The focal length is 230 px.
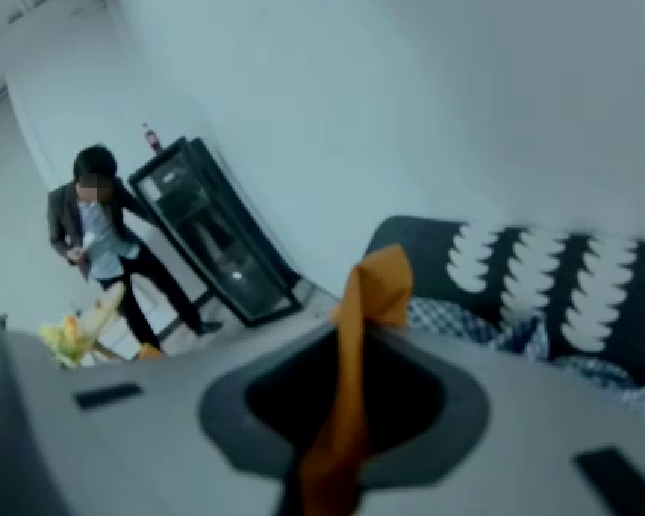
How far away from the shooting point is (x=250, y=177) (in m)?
0.78

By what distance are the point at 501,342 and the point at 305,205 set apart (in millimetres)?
523

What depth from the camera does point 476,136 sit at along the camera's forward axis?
0.17 metres

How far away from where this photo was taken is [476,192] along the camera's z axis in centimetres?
21.2

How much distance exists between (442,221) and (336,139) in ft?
0.66

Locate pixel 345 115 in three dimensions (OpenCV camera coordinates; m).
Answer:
(0.029, -0.191, 0.268)

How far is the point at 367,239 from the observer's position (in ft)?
1.57

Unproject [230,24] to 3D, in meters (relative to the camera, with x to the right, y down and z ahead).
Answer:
(-0.186, -0.410, 0.272)

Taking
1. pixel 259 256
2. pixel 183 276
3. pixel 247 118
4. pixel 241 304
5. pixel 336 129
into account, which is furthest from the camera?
pixel 183 276

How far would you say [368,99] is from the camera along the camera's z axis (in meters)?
0.22

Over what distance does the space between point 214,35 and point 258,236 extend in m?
0.93

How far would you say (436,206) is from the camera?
27.0 cm

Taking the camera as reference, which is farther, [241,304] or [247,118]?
[241,304]

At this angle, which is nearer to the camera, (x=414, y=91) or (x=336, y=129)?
(x=414, y=91)

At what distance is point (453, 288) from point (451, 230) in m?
0.07

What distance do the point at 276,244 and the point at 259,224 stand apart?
0.14m

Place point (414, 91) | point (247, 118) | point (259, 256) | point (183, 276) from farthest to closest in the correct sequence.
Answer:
point (183, 276) > point (259, 256) > point (247, 118) > point (414, 91)

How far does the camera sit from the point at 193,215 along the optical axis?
3.197 ft

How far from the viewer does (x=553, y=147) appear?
0.12 metres

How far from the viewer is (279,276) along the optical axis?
116.1cm

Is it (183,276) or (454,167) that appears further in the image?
(183,276)

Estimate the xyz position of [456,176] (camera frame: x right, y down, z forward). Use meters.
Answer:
(0.149, -0.087, 0.216)

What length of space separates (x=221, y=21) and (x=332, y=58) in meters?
0.31
